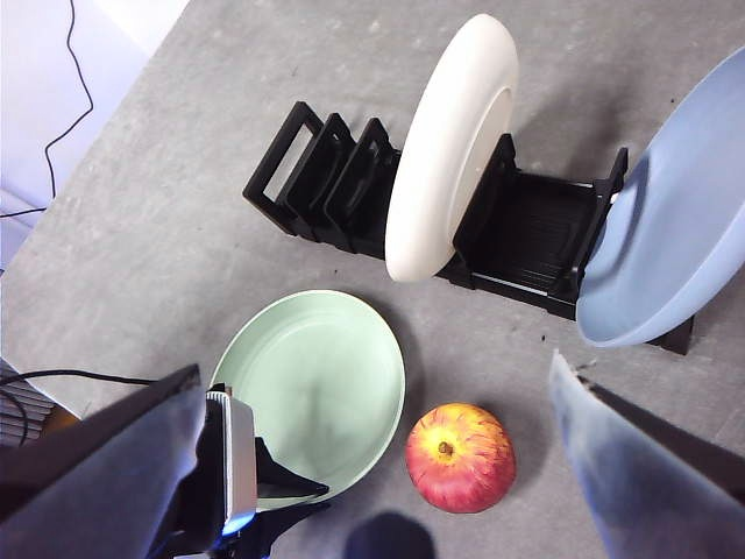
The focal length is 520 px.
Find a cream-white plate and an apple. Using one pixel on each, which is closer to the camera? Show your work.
Cream-white plate: at (448, 146), depth ≈ 31.0 cm
Apple: at (460, 458), depth ≈ 34.6 cm
Comparison: 31.0 < 34.6
Closer to the camera: cream-white plate
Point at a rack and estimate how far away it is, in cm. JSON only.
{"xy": [536, 239], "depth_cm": 44.7}
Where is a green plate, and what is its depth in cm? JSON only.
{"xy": [314, 379], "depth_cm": 47.9}
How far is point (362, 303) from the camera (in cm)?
47.5
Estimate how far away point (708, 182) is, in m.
0.328
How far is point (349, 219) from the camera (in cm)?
50.4
